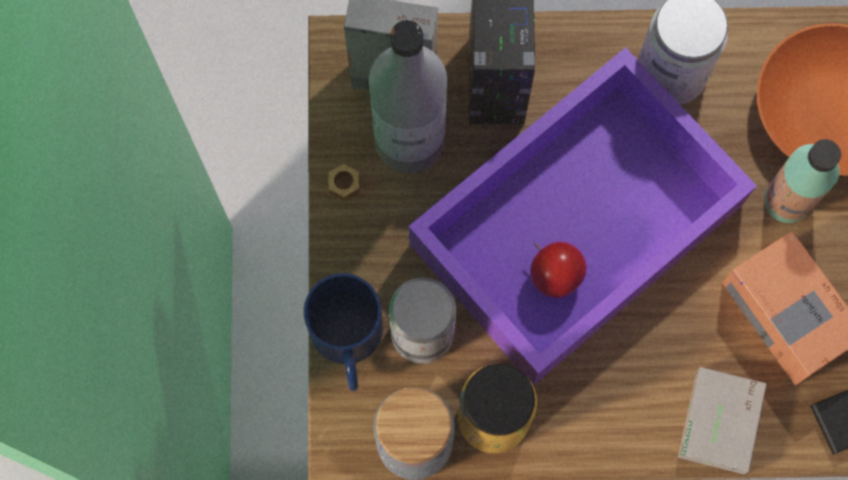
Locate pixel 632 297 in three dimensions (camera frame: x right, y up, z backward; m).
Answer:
(0.217, -0.060, -1.628)

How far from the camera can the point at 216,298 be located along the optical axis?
241.8cm

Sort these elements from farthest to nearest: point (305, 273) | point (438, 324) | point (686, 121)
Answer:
point (305, 273)
point (686, 121)
point (438, 324)

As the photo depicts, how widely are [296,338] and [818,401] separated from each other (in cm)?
115.6

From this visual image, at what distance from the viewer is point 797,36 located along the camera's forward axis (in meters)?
1.690

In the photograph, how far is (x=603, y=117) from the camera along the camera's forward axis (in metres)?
1.705

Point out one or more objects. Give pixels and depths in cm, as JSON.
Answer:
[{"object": "box", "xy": [722, 420], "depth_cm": 159.9}, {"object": "bottle", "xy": [803, 181], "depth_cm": 155.9}]

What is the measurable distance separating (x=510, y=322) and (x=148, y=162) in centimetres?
50.8

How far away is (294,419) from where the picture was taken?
2.570 m

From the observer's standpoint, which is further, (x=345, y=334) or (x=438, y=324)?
(x=345, y=334)

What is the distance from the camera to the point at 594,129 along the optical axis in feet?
5.581

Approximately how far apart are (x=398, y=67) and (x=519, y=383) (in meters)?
0.323

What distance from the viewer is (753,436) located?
159.5 cm

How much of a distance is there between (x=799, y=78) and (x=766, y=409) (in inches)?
14.48

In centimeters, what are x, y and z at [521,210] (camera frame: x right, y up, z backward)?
(10.5, 3.2, -167.8)

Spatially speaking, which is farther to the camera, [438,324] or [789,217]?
[789,217]

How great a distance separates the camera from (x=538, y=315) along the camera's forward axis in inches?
64.94

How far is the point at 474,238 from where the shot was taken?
65.77 inches
